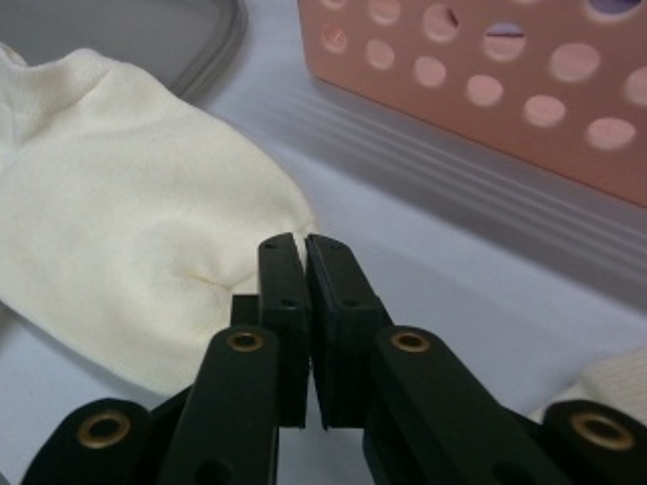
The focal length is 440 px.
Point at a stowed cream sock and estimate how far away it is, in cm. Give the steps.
Pixel: (87, 195)
Edge pixels: (14, 310), (173, 98)
Size in pixels = √((173 − 14)² + (310 − 98)²) = 265 px
Actual size ≈ 7.8 cm
Distance from the camera = focal length × actual size / size in pixels = 440 × 7.8 / 265 = 13.0 cm
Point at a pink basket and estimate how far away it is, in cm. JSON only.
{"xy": [552, 77], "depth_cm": 9.9}
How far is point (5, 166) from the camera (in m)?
0.138
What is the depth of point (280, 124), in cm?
14.8
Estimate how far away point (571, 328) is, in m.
0.107
